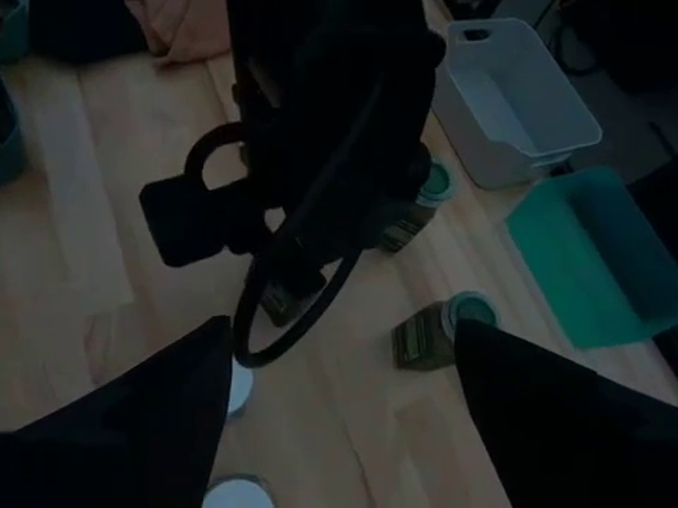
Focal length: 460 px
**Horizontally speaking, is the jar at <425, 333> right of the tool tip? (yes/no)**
Yes

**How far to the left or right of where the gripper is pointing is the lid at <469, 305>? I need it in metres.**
0.113 right

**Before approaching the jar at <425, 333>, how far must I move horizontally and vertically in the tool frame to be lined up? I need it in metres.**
0.085 right, 0.137 down

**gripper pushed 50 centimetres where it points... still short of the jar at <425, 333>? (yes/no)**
No

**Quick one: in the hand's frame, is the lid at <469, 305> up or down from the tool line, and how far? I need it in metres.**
0.103 down

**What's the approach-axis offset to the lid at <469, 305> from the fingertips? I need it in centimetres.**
22.1

